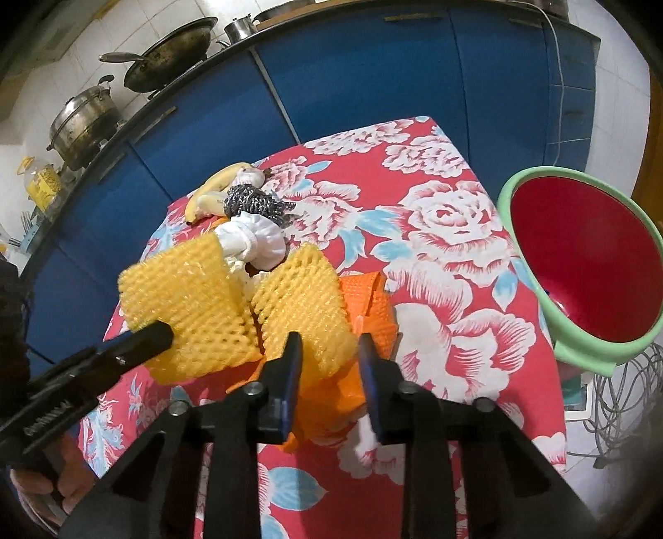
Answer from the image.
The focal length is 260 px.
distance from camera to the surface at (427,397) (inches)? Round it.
About 3 in
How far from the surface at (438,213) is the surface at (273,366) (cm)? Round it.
About 19 cm
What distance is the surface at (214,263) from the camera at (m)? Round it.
About 0.14 m
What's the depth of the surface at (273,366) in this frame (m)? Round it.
About 0.09 m
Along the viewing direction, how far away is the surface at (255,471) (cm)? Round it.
About 5 cm
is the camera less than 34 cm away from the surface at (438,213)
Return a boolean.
True
